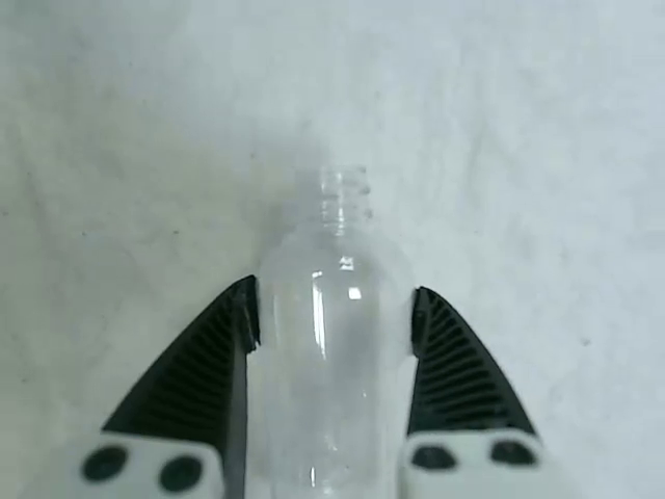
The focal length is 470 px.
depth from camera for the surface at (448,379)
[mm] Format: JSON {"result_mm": 100}
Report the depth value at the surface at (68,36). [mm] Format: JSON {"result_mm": 144}
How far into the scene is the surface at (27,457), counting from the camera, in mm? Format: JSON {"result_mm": 167}
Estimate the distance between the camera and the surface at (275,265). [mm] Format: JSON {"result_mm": 152}
